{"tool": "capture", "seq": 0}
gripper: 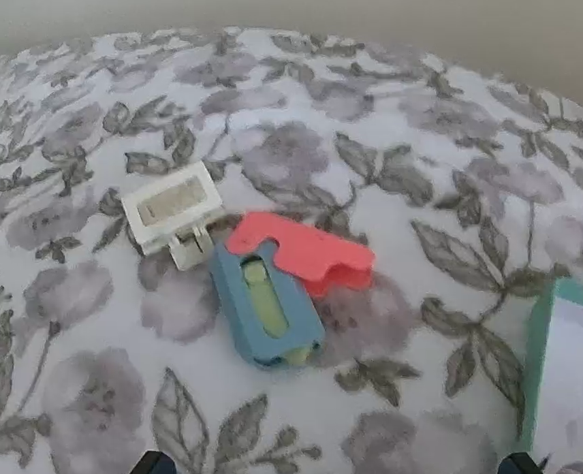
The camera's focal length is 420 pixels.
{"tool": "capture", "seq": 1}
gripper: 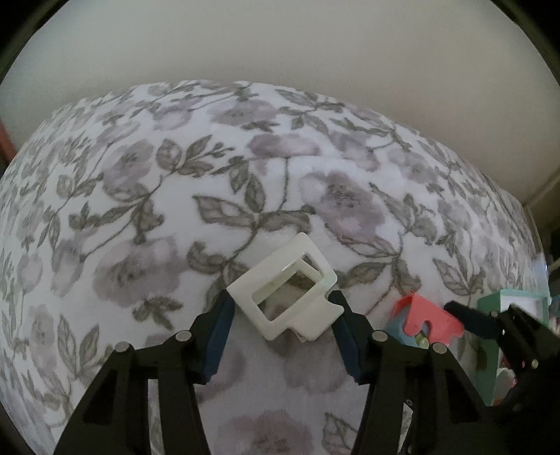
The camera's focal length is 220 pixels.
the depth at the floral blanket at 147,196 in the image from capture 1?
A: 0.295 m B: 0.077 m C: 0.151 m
C

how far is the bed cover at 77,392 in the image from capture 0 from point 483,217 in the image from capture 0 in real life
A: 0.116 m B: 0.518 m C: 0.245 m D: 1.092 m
C

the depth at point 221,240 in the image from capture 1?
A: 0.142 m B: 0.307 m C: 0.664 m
A

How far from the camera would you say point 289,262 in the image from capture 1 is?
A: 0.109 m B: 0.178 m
A

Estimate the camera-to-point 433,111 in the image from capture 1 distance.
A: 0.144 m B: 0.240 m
B

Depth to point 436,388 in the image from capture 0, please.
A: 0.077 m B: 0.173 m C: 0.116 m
B

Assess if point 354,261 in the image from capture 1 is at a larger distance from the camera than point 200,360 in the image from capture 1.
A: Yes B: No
A

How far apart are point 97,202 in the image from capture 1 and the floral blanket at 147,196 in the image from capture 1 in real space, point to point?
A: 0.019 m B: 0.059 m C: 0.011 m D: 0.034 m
B

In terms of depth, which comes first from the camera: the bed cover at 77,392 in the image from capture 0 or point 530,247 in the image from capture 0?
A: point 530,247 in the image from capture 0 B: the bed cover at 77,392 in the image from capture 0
B

